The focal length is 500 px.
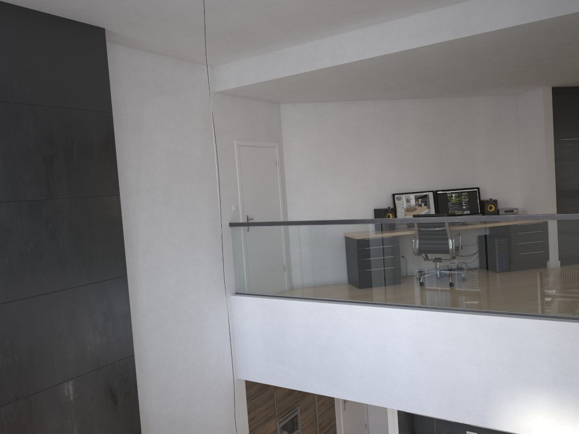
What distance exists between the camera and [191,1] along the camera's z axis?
3.96 meters

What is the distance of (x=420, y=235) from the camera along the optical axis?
492cm

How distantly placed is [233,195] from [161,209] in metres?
1.20

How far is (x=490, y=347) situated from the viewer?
179 inches

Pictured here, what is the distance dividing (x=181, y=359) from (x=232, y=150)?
102 inches

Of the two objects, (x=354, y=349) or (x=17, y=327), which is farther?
(x=354, y=349)

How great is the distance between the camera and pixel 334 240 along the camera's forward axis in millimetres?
5456

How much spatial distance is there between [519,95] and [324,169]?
133 inches

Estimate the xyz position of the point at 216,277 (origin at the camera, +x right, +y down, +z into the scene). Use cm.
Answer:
(-88, 72, 601)

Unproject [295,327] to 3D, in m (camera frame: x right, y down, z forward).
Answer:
(0.07, 1.26, 5.72)

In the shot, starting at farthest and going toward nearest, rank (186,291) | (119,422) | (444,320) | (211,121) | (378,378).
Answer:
(211,121) > (186,291) > (378,378) > (444,320) > (119,422)

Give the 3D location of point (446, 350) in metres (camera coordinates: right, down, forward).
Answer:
(1.50, 1.27, 4.77)

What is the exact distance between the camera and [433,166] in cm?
775

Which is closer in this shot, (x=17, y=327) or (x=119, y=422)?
(x=17, y=327)

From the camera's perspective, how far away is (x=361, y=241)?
17.3 feet

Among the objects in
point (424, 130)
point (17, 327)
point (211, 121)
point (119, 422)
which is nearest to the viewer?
point (17, 327)

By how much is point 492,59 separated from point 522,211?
11.5ft

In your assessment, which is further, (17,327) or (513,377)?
(513,377)

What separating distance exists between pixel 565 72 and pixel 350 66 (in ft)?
10.1

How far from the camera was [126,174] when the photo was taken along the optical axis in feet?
16.3

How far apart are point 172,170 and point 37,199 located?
1.77m

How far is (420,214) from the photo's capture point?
6839mm

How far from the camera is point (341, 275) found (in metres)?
5.45
